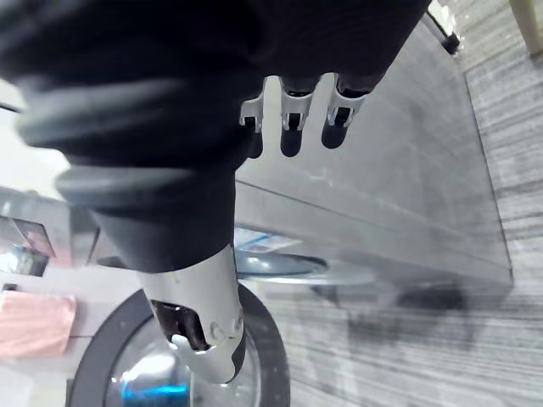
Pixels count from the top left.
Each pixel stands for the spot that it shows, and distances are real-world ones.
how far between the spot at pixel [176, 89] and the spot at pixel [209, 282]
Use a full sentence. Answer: As the crow flies, the spot at pixel [176, 89] to the spot at pixel [209, 282] is 7 cm.
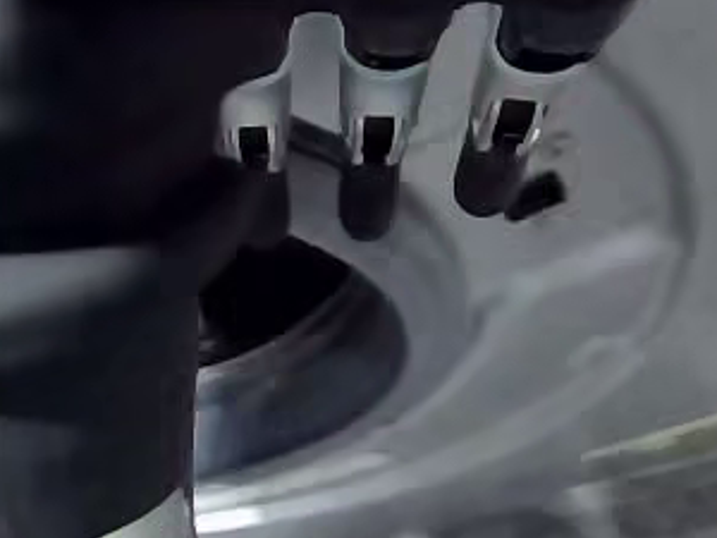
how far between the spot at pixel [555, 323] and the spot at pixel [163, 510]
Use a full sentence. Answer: As the crow flies, the spot at pixel [555, 323] to the spot at pixel [163, 510] is 24 cm.
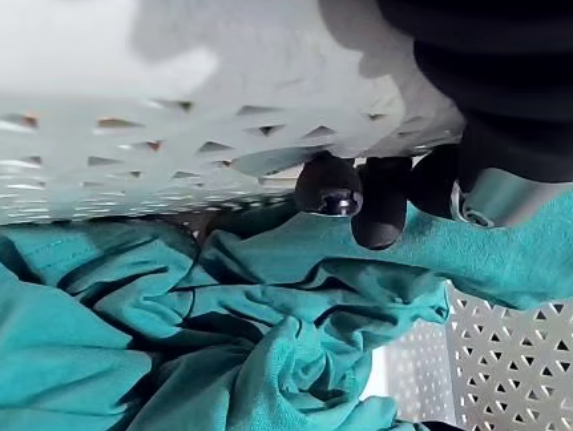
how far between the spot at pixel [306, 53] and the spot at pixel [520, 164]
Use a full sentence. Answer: As the crow flies, the spot at pixel [306, 53] to the spot at pixel [520, 164] is 4 cm.
